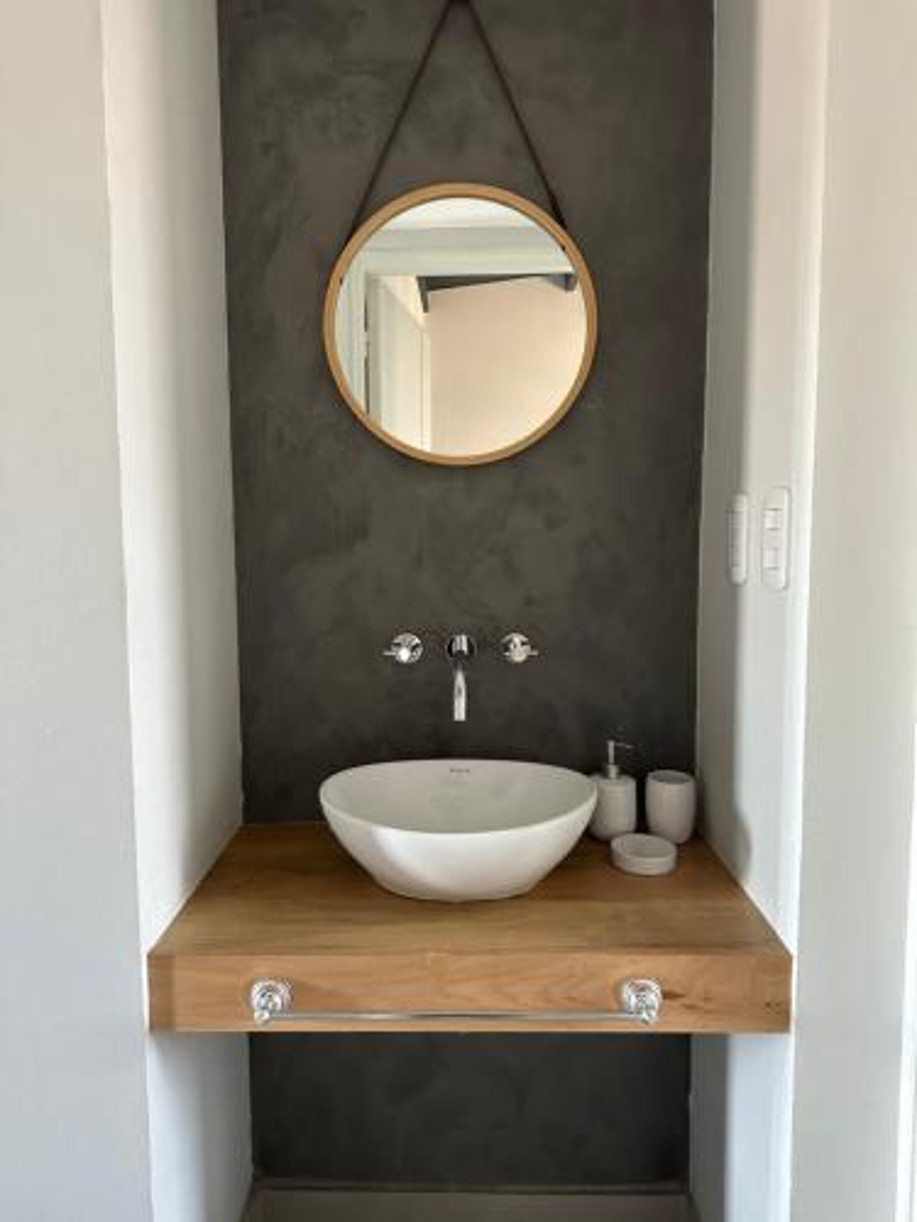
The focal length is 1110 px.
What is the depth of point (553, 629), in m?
1.834
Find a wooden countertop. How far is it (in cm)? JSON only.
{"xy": [463, 942], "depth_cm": 142.9}
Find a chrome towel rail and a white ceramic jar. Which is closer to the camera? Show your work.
Chrome towel rail: at (632, 1010), depth ≈ 140.1 cm
White ceramic jar: at (671, 805), depth ≈ 172.9 cm
Comparison: 140.1 < 172.9
Answer: chrome towel rail
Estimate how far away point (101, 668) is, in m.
1.332
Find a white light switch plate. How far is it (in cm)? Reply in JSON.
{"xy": [776, 538], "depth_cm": 143.8}
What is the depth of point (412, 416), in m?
1.796
